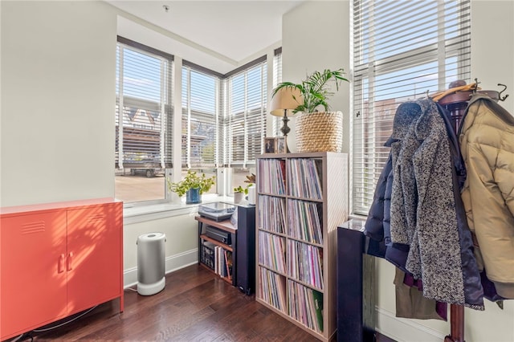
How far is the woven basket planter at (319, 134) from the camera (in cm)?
160.6
